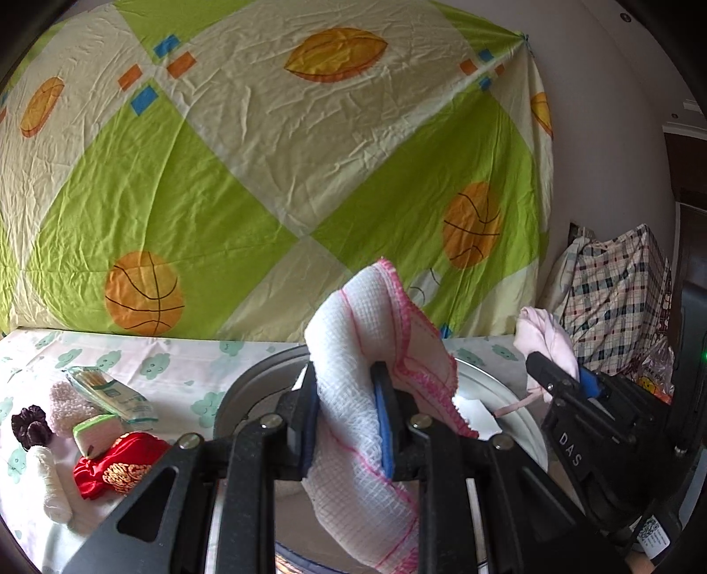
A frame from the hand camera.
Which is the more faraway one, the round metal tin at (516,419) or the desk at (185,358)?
The desk
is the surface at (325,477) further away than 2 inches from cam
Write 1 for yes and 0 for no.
1
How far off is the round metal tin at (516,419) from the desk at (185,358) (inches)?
Around 16.7 inches
